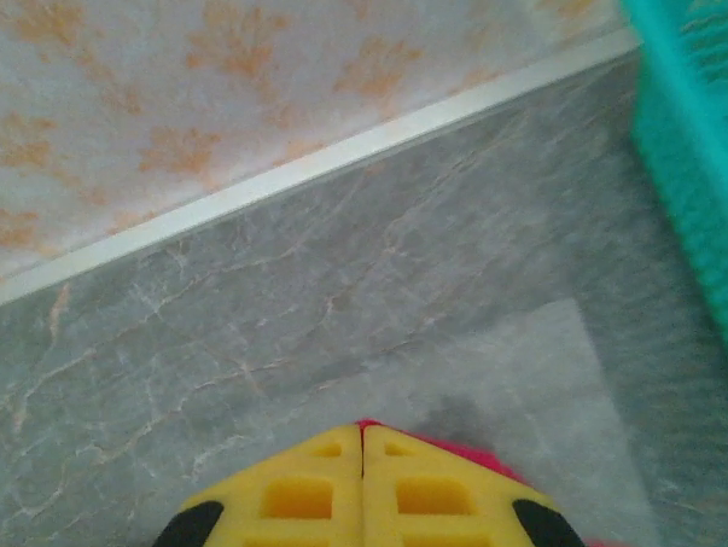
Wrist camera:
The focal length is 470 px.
[request] In this picture, how far from the camera is the spot at (13, 198) in inches?
[reply] It's roughly 11.9 in from the lens.
[request] Say how far the spot at (715, 88) is from the spot at (13, 198). Report lengths in inches.
[reply] Best guess: 17.7 in.
[request] Has the spot at (432, 53) got more than 30 in of space between it and the camera?
[reply] Nope
